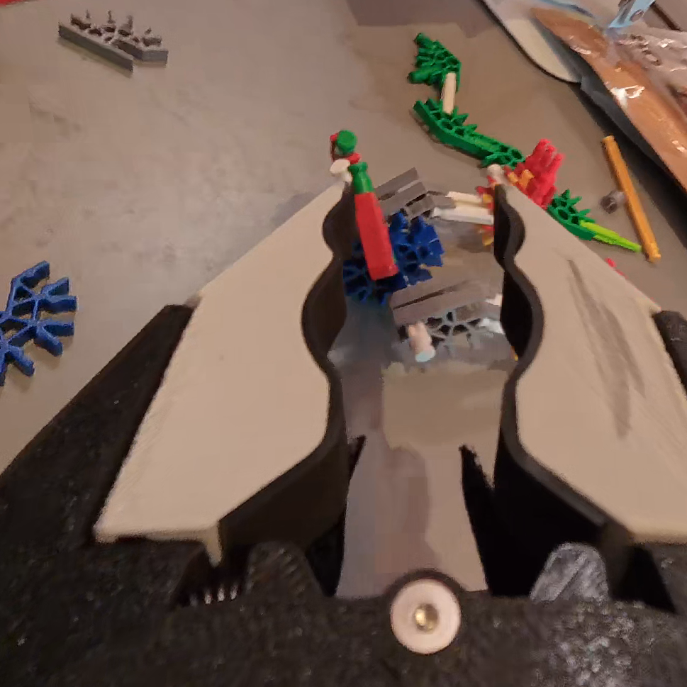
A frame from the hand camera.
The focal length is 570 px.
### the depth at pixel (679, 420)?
Close to 0.072 m.

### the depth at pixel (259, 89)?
Close to 0.239 m.

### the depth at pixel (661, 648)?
Close to 0.051 m.

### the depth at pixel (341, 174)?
Close to 0.165 m.

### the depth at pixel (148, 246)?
Close to 0.194 m.

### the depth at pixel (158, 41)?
Close to 0.228 m.

